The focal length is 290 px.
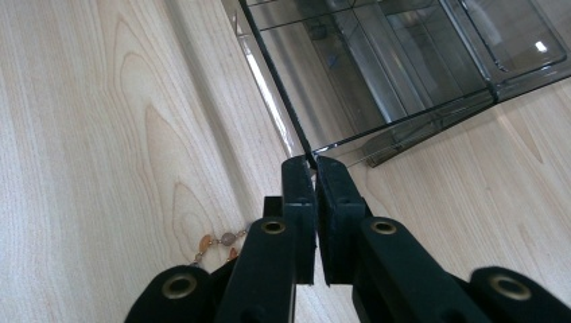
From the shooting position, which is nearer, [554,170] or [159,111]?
[159,111]

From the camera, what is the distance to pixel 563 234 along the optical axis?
22.9cm

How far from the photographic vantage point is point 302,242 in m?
0.079

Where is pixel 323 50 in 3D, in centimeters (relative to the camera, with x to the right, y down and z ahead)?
(3.1, -8.8, 23.2)

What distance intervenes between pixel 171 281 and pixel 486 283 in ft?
0.198

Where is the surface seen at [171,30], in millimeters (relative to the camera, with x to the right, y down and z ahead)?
(-82, -95, 212)

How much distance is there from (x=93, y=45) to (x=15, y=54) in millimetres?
45

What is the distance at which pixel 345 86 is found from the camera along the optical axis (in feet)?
0.742

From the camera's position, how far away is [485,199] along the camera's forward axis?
224 mm

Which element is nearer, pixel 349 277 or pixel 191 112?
pixel 349 277

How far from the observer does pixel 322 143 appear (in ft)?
0.690

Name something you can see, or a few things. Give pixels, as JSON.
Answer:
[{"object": "lid", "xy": [377, 74]}]

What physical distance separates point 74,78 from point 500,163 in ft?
1.050

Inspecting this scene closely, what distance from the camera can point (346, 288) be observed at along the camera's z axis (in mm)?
186

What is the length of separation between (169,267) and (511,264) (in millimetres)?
238

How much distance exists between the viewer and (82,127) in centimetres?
18.2

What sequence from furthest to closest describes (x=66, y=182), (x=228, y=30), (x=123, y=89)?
1. (x=228, y=30)
2. (x=123, y=89)
3. (x=66, y=182)

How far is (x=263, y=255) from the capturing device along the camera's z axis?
62 mm
